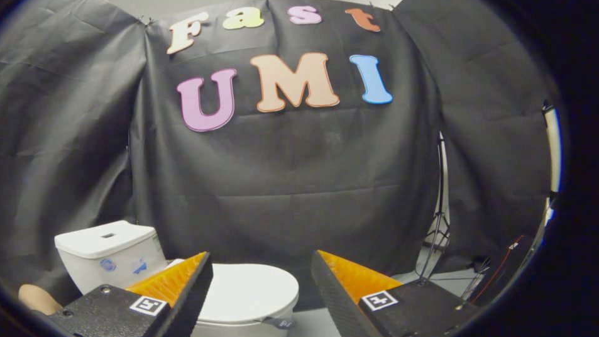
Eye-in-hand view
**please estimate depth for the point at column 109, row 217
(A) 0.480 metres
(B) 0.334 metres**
(A)

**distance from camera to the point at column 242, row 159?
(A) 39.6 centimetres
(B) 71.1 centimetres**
(B)

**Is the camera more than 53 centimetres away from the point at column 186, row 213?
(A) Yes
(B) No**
(A)

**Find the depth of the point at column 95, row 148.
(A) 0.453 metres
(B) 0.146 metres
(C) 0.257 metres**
(A)

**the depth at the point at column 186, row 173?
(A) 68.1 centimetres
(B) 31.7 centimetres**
(A)

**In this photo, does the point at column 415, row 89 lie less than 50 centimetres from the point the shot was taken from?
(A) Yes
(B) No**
(B)

